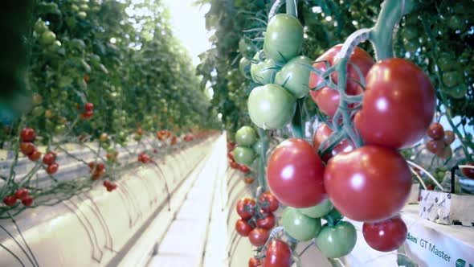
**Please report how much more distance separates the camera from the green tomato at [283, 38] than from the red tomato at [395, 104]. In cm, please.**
15.3

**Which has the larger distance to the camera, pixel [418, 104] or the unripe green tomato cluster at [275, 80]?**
unripe green tomato cluster at [275, 80]

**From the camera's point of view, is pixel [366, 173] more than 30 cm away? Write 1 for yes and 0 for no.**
1

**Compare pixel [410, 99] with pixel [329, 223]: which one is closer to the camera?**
pixel [410, 99]

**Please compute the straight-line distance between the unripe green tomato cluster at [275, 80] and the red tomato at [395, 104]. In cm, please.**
20.1

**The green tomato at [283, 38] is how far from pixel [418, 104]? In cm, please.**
19.9

